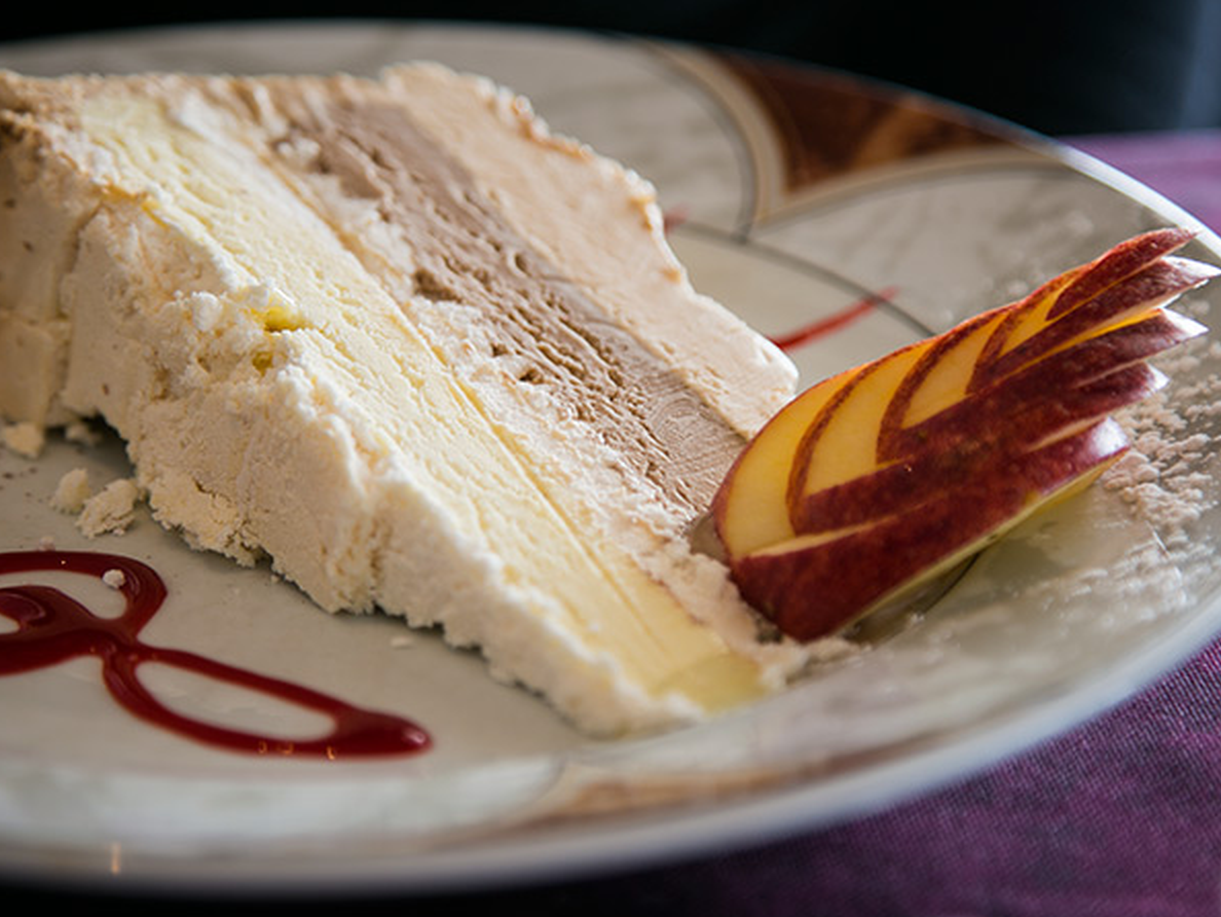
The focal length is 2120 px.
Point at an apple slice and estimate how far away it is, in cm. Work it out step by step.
Position in the image: (946, 441)
Opposite edges: (736, 580), (1213, 268)
Size in pixels = √((1213 − 736)² + (580 − 268)²) = 570 px
Physical size ≈ 6.3 cm
Depth = focal length × physical size / size in pixels = 2120 × 6.3 / 570 = 23.4 cm
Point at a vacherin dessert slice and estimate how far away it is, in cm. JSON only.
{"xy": [383, 360], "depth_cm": 26.5}
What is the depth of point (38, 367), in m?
0.283
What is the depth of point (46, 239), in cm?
28.3
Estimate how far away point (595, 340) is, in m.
0.282
